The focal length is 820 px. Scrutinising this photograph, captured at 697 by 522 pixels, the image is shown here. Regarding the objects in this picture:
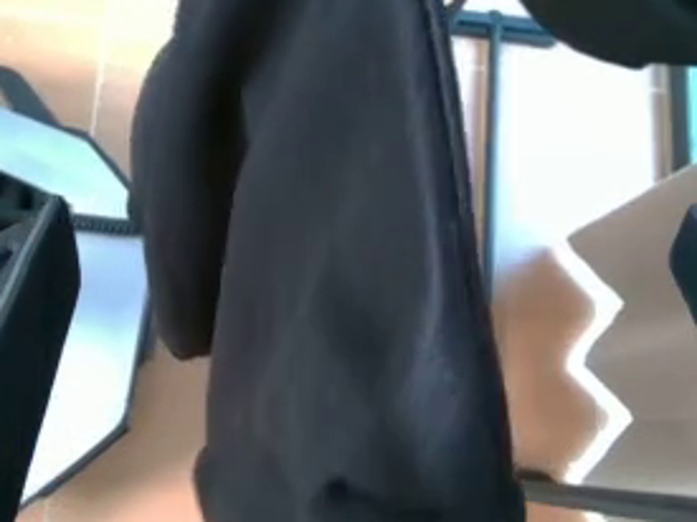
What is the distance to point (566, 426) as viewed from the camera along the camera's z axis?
127.0 cm

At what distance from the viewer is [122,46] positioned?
1.258 meters

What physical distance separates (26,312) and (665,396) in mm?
1140

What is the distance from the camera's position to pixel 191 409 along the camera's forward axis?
1.177 m

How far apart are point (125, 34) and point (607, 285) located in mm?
851

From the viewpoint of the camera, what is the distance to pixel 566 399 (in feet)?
4.185

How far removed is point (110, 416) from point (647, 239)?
2.575ft

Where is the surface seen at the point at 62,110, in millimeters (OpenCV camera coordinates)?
(-437, -229, 1230)

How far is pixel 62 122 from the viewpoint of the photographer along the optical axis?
48.34 inches

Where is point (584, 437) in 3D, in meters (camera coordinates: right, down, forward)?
(0.359, 0.270, 1.273)

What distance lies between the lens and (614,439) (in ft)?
4.219

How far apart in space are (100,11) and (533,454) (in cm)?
95.5

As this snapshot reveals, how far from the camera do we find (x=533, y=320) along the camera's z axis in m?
1.284

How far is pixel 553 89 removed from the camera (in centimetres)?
134.6

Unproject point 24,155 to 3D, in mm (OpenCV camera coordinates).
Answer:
(-432, -140, 1072)

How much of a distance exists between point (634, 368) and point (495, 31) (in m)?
0.577

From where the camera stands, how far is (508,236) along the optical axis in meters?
1.295
